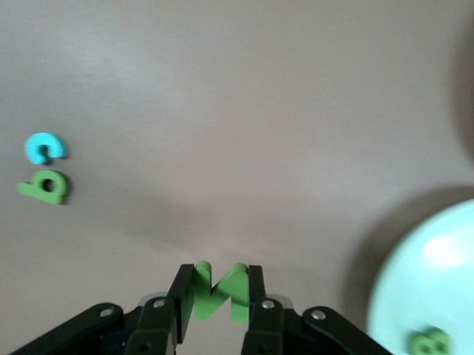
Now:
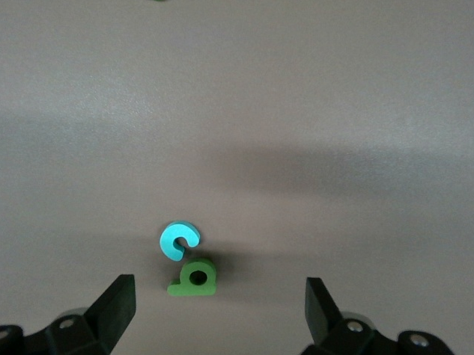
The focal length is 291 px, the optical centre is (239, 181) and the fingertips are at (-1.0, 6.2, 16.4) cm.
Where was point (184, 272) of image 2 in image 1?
[37, 176]
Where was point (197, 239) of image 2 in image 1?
[61, 153]
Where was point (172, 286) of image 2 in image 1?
[23, 184]
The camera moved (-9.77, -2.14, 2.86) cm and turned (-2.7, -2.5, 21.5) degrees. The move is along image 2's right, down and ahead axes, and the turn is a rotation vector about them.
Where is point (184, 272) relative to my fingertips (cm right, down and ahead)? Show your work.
Same point in image 1: (37, 176)
Lens distortion: small
Without the rotation = (37, 176) rotated by (2.7, 2.5, -21.5) degrees = (65, 233)
Shift in x = 65 - 184 = -119 px
Pixels from centre = 65 - 239 = -174 px
Depth = (focal length * move right - pixels from centre * move ahead) / shift = (291 * (-9.77) - (-174) * 2.86) / (-119) = (-2843.07 - (-497.64)) / (-119) = -2345.43 / (-119) = 19.7 cm
Right of the camera = (x - centre x) * depth / focal length = (184 - 239) * 19.7 / 291 = -3.7 cm
Down from the camera = (y - centre y) * depth / focal length = (272 - 181) * 19.7 / 291 = 6.2 cm
Offset = (right, down, depth) - fingertips = (-3.7, 6.2, 19.7) - (-1.0, 6.2, 16.4) = (-2.7, 0.0, 3.3) cm
Between the fingers? no
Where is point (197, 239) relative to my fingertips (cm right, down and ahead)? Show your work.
Same point in image 1: (61, 153)
Lens distortion: small
Without the rotation = (61, 153) rotated by (2.7, 2.5, -21.5) degrees = (77, 204)
Shift in x = 77 - 197 = -120 px
Pixels from centre = 77 - 239 = -162 px
Depth = (focal length * move right - pixels from centre * move ahead) / shift = (291 * (-9.77) - (-162) * 2.86) / (-120) = (-2843.07 - (-463.32)) / (-120) = -2379.75 / (-120) = 19.8 cm
Right of the camera = (x - centre x) * depth / focal length = (197 - 239) * 19.8 / 291 = -2.9 cm
Down from the camera = (y - centre y) * depth / focal length = (239 - 181) * 19.8 / 291 = 3.9 cm
Offset = (right, down, depth) - fingertips = (-2.9, 3.9, 19.8) - (-1.0, 6.2, 16.4) = (-1.9, -2.3, 3.4) cm
Between the fingers? no
